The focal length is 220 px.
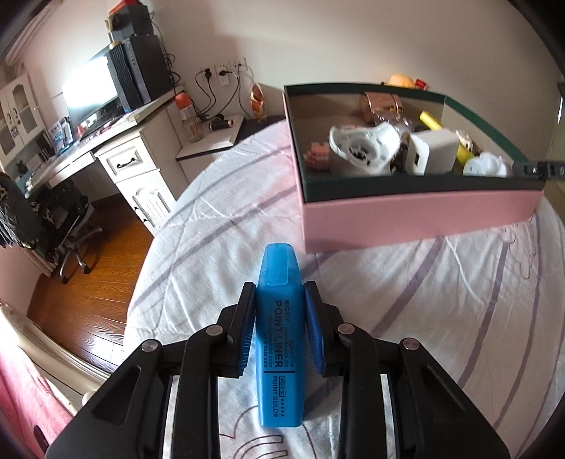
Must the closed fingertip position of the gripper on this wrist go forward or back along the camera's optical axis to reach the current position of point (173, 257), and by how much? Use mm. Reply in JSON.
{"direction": "forward", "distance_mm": 23}

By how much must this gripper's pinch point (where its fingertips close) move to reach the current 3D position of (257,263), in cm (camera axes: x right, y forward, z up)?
(-1.3, 1.1, 1.4)

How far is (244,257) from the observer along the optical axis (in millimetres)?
146

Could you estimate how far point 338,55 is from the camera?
2.717 ft

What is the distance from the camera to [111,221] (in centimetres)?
138.4

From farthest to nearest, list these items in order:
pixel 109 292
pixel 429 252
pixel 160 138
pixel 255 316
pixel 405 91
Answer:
pixel 109 292 → pixel 160 138 → pixel 405 91 → pixel 429 252 → pixel 255 316

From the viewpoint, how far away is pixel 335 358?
0.207ft

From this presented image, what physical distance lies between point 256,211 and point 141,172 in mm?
858

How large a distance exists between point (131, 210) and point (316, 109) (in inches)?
64.78

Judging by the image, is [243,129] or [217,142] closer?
[217,142]

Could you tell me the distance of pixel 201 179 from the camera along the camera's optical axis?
0.724ft

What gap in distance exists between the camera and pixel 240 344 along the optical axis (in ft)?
0.23

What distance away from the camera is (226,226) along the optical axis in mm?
166

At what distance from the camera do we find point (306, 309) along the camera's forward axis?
0.10 metres

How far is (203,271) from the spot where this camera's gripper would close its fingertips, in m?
0.05

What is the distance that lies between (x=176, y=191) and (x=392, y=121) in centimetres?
93.8

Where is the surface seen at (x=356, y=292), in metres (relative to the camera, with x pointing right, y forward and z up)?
(0.047, 0.120, -0.035)

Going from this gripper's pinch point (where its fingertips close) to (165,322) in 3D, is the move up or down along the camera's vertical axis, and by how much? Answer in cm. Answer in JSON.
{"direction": "down", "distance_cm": 2.4}

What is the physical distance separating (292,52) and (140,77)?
753 millimetres

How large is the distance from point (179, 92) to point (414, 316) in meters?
1.27

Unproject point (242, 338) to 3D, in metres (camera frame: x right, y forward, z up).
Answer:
(-0.013, 0.072, -0.039)

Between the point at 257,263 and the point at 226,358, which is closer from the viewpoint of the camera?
the point at 226,358

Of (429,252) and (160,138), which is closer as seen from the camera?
(429,252)

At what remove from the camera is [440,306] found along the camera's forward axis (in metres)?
0.10

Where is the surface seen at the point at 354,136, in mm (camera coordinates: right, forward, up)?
(59, 148, 73)

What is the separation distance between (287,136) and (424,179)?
19.0 cm

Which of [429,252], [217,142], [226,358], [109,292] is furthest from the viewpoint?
[109,292]
